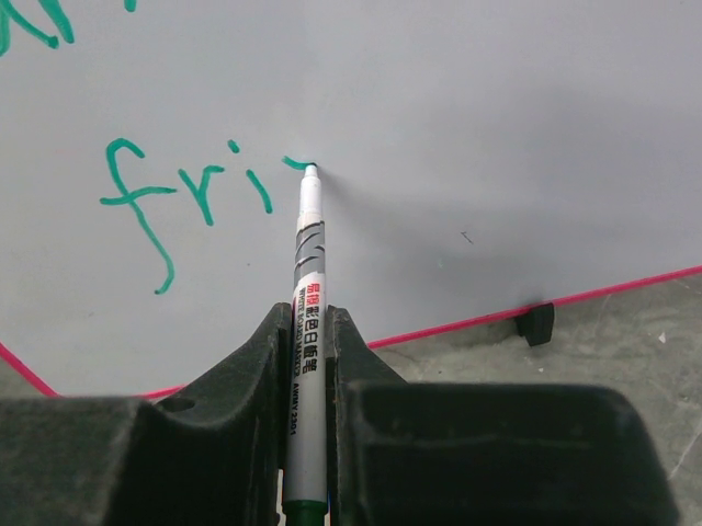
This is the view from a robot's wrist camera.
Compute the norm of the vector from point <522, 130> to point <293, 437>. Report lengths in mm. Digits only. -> 153
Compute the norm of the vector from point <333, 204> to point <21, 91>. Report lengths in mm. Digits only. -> 119
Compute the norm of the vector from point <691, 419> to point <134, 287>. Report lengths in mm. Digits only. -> 328
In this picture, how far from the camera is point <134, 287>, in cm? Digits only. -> 21.9
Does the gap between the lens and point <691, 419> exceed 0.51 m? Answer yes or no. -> No
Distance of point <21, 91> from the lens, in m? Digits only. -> 0.153
